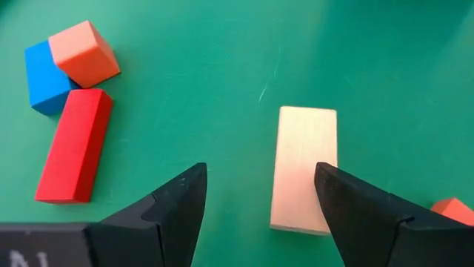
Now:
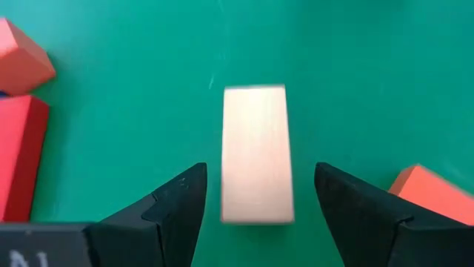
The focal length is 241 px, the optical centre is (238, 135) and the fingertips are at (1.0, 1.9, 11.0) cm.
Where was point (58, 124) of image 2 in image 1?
[119, 117]
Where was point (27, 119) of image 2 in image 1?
[96, 111]
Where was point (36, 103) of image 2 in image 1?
[104, 97]
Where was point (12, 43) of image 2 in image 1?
[92, 43]
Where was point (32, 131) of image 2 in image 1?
[99, 122]
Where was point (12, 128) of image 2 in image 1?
[85, 118]
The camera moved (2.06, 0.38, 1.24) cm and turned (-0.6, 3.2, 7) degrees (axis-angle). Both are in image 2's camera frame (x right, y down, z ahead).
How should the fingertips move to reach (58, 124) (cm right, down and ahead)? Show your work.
In image 1: (119, 117)
Lens distortion: small
With the camera's turn undone = (119, 117) rotated by (0.6, -3.2, -7) degrees = (100, 130)
Shift in x = 100 - 58 = 42 px
Pixels from centre = 100 - 238 = -138 px
Depth = (focal length * move right - pixels from centre * move ahead) / shift = (241 * 2.06 - (-138) * 1.24) / 42 = (496.46 - (-171.12)) / 42 = 667.58 / 42 = 15.9 cm
Right of the camera ~ -12.1 cm
Down from the camera ~ -0.7 cm
Offset = (right, down, depth) - fingertips = (-12.1, -0.7, 15.9) - (1.0, 1.9, 11.0) = (-13.1, -2.6, 4.9) cm
Would closing now pinch that exact spot? no
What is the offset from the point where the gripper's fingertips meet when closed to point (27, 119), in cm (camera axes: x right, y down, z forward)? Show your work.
In image 1: (96, 111)
Lens distortion: small
With the camera's turn undone = (96, 111) rotated by (0.6, -3.2, -7) degrees = (75, 127)
Shift in x = 75 - 27 = 48 px
Pixels from centre = 75 - 238 = -163 px
Depth = (focal length * move right - pixels from centre * move ahead) / shift = (241 * 2.06 - (-163) * 1.24) / 48 = (496.46 - (-202.12)) / 48 = 698.58 / 48 = 14.6 cm
Right of the camera ~ -13.1 cm
Down from the camera ~ -1.0 cm
Offset = (right, down, depth) - fingertips = (-13.1, -1.0, 14.6) - (1.0, 1.9, 11.0) = (-14.1, -2.9, 3.6) cm
Would closing now pinch that exact spot? no
